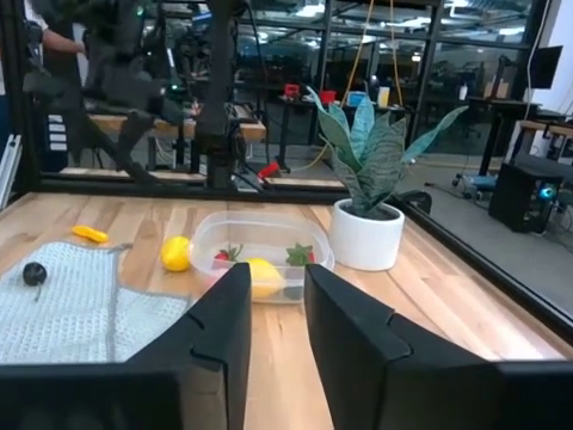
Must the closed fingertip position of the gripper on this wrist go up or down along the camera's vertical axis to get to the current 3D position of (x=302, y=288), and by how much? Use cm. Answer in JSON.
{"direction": "down", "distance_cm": 6.0}

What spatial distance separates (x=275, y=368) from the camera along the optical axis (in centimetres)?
33.9

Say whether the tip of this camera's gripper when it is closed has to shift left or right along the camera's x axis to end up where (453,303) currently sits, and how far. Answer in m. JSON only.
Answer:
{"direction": "right", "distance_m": 0.196}

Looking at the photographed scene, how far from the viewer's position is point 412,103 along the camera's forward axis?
174.17 inches

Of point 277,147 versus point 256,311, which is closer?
point 256,311

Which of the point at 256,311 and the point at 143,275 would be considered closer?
the point at 256,311

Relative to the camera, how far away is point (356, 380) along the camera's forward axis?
74 millimetres

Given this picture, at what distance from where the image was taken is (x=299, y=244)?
54.7cm

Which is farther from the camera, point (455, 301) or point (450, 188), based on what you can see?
point (450, 188)

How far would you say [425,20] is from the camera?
4204mm

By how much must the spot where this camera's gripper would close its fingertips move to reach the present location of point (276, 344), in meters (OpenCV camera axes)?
(-0.011, 0.104, 0.259)

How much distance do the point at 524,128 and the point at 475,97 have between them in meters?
0.578

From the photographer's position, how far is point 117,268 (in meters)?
0.457

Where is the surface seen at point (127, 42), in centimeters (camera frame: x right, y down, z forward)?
(-18.2, -19.7, 42.5)

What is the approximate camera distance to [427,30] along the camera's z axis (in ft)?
13.896

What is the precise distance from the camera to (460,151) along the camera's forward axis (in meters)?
5.027

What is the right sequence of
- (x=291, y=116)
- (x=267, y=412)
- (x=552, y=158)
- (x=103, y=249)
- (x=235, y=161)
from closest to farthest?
(x=267, y=412) < (x=103, y=249) < (x=235, y=161) < (x=552, y=158) < (x=291, y=116)

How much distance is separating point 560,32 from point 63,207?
465.1 cm

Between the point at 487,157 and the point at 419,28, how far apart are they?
152.6 centimetres

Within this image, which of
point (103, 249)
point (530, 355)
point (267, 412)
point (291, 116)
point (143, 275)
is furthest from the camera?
point (291, 116)

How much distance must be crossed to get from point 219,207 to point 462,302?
0.423 metres

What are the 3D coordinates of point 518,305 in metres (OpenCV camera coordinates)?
(0.279, 0.109, 0.495)

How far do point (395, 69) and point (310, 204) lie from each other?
13.122ft

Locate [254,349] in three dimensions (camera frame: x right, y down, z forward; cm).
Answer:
(-3.0, 12.4, 35.9)

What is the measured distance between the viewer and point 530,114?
379.9cm

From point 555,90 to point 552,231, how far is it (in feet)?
4.730

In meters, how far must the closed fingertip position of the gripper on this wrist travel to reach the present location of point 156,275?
0.388
